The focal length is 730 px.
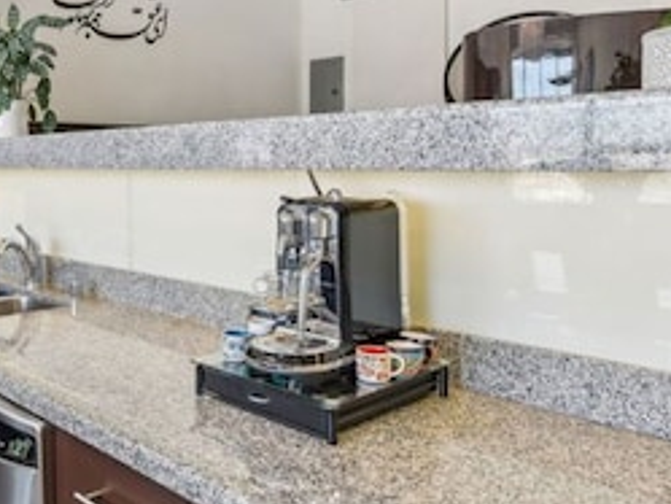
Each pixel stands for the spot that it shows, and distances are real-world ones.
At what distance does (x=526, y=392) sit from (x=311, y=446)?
39 cm

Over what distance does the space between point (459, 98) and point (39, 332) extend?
1298mm

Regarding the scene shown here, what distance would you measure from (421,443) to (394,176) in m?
0.52

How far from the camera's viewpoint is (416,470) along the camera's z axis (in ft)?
3.34

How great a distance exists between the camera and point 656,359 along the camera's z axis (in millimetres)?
1196

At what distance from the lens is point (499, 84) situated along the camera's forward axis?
1.77 m

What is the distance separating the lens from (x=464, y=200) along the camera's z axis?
4.41 ft

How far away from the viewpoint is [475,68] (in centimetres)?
187

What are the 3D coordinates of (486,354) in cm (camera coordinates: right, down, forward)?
(23, 16, 132)

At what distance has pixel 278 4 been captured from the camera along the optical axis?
19.6 feet

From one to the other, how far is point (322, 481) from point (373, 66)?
513 cm

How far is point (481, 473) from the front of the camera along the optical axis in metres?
1.02

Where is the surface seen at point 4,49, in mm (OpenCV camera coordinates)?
(-1201, -729, 2422)

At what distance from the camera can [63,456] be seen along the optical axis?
1211 millimetres

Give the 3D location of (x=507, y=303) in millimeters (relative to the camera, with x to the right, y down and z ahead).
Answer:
(264, 74, 1309)

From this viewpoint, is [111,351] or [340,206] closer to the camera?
[340,206]

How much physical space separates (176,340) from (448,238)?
64 centimetres

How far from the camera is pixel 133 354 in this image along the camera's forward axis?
1496 millimetres

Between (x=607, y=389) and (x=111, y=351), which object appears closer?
(x=607, y=389)

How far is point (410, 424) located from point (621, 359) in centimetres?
32
